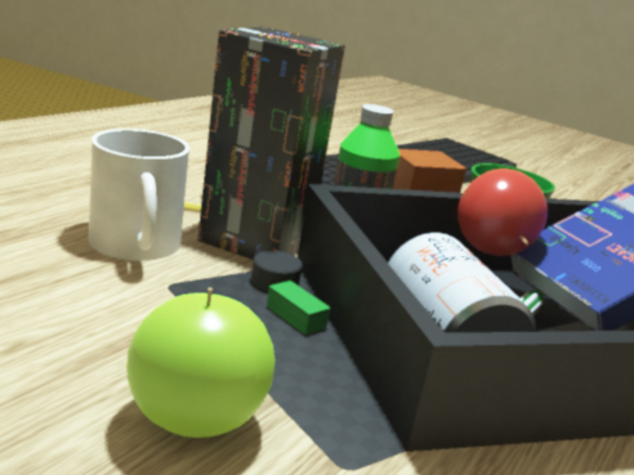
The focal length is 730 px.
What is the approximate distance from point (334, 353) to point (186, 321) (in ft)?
0.537

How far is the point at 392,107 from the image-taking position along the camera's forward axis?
1357 mm

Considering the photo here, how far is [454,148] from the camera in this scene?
1073 mm

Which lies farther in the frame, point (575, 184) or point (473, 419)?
point (575, 184)

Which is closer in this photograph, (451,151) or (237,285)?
(237,285)

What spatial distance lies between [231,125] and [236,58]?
56 mm

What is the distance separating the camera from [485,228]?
59.2cm

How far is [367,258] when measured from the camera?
0.506 m

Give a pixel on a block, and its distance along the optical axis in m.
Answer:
[298,307], 0.545 m

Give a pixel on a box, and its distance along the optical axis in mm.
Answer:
[266, 137], 606 mm

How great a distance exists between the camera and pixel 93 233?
616 mm

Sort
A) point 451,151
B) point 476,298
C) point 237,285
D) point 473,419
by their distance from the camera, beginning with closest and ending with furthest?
point 473,419 → point 476,298 → point 237,285 → point 451,151

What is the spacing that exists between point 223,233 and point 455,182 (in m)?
0.246

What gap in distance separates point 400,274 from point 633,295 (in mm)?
175

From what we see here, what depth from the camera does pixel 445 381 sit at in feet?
1.380

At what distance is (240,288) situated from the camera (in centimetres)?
59.5

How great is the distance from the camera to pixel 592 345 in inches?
17.42

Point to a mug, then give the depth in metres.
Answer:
(128,188), 0.586 metres

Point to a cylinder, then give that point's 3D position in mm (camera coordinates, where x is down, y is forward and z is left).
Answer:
(275, 269), at (26, 590, 34)

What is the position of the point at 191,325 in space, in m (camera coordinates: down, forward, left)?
(0.047, 0.388, 0.067)

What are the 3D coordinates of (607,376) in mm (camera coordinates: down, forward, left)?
(88, 458, -184)
